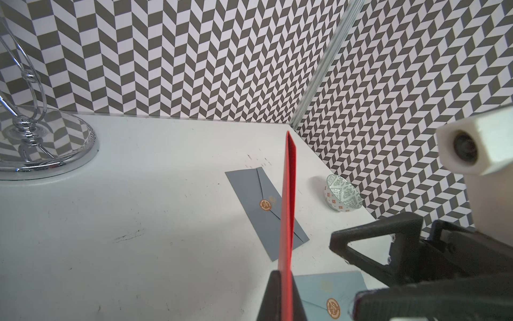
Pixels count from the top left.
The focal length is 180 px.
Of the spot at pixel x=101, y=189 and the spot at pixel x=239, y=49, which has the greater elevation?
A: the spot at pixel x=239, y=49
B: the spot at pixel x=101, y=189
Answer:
A
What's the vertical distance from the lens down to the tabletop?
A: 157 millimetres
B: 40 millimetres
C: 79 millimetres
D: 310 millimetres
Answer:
D
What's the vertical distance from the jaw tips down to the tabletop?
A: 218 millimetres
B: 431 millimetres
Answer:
A
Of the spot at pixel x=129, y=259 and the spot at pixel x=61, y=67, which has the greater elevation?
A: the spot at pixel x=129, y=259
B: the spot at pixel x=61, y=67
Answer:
B
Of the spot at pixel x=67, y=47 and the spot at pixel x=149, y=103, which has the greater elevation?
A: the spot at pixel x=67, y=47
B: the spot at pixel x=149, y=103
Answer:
A
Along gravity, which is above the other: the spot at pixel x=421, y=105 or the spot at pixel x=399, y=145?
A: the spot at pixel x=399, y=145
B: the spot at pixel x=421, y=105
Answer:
B
